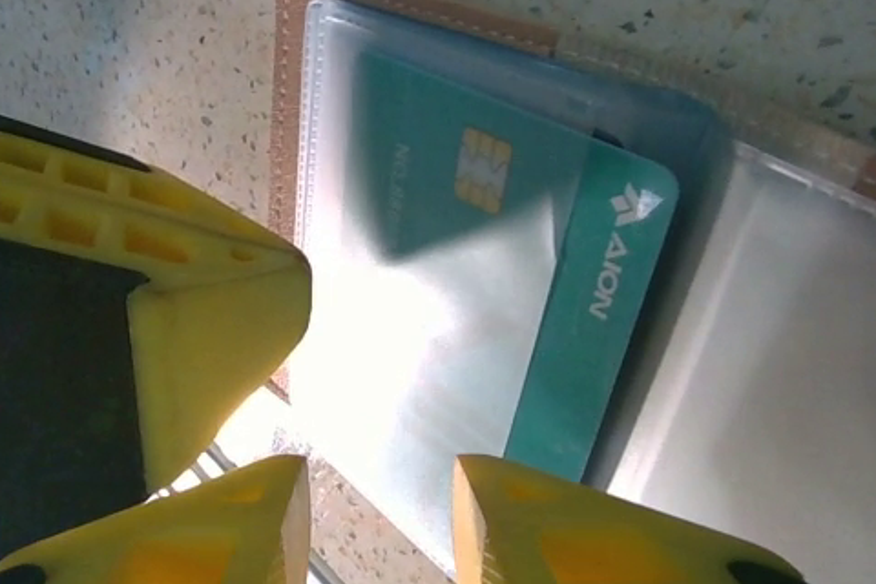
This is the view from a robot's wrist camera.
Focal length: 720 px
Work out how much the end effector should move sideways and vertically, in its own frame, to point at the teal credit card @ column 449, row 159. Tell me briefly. Move 0.010 meters right and 0.034 meters up.
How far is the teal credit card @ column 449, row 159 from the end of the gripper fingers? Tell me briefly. Looks like 0.048 meters.
